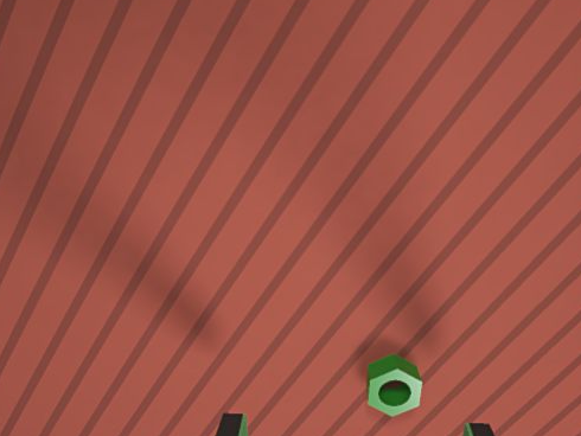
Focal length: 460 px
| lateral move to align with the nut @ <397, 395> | right: 1.5 centimeters |
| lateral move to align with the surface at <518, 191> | right: 4.4 centimeters |
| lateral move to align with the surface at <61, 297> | left: 9.2 centimeters |
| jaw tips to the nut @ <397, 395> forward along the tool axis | 1.9 centimeters |
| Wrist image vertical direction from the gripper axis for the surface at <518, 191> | up |
